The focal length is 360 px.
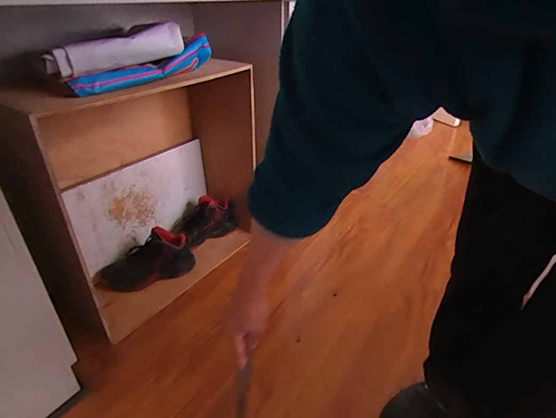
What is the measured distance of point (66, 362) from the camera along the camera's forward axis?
30.68 inches

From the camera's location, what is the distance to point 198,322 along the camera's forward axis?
0.990 meters

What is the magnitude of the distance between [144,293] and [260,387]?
1.525ft

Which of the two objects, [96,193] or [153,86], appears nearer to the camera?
[153,86]

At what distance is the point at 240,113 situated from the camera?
1075 mm

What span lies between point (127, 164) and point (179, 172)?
0.617 feet

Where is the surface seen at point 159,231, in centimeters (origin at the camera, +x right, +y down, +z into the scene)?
(-36.8, 6.9, 111.5)

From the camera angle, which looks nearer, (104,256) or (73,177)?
(73,177)

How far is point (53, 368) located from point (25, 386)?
0.175ft

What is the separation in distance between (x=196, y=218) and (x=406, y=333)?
747 mm

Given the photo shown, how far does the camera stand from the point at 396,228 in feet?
4.388

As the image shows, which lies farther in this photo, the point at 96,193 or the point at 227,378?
the point at 96,193

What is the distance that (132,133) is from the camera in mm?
1046

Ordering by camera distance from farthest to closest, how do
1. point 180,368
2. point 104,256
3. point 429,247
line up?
point 429,247 > point 104,256 > point 180,368

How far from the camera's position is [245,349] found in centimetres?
56.8

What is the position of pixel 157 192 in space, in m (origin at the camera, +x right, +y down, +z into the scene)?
(-0.399, -0.054, 1.187)

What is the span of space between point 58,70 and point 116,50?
0.114m

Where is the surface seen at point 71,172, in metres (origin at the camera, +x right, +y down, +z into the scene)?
(-0.553, -0.098, 0.966)

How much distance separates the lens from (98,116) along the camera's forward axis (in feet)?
2.849

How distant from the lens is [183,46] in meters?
0.878

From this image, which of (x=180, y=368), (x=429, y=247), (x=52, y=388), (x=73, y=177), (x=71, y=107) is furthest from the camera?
(x=429, y=247)

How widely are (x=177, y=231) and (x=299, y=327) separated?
20.75 inches

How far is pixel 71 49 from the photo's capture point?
0.649 metres
